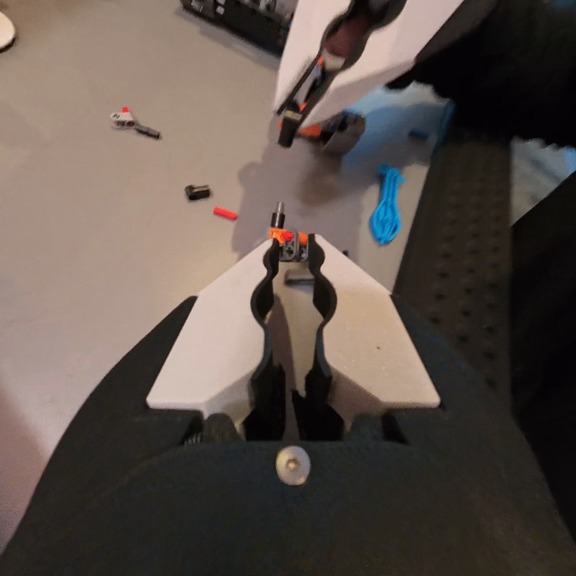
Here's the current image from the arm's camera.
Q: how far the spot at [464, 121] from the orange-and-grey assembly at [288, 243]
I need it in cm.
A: About 34.1 centimeters
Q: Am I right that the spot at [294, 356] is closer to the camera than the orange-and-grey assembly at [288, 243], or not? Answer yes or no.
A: No
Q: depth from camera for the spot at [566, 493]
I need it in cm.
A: About 16.2 centimeters
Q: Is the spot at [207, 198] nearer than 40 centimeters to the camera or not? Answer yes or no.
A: Yes
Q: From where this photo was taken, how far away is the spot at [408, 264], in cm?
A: About 22.5 centimeters
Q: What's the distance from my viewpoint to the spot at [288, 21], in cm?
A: About 26.1 centimeters
